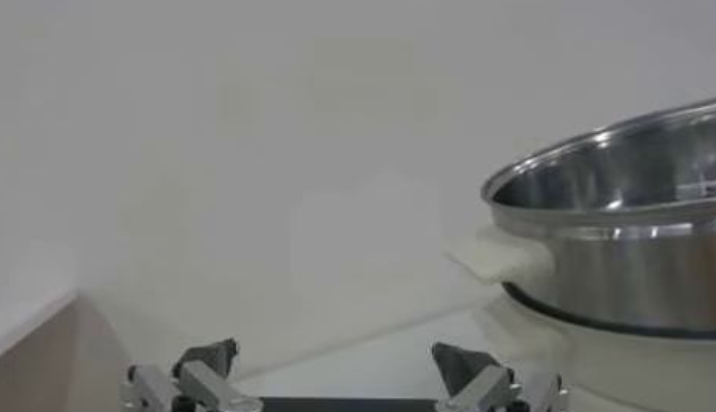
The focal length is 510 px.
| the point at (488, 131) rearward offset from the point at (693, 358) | 41.7 cm |
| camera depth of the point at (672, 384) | 30.3 cm |
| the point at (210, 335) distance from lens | 72.9 cm |
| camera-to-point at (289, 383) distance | 67.1 cm |
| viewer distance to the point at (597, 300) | 31.9 cm |
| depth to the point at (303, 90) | 68.0 cm |
